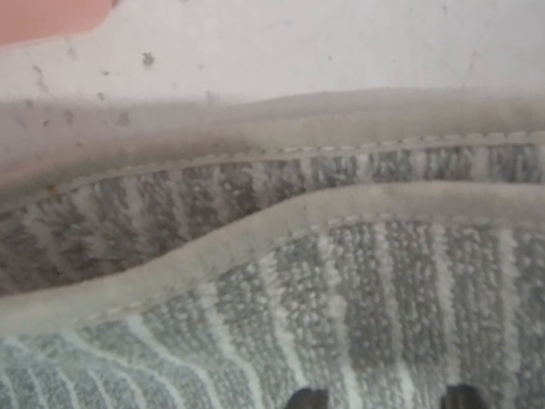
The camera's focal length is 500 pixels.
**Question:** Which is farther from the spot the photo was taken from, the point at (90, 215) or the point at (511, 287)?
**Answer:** point at (90, 215)

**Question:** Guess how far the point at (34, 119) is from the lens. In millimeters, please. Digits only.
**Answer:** 144

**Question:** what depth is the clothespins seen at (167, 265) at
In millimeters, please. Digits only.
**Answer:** Not in frame.

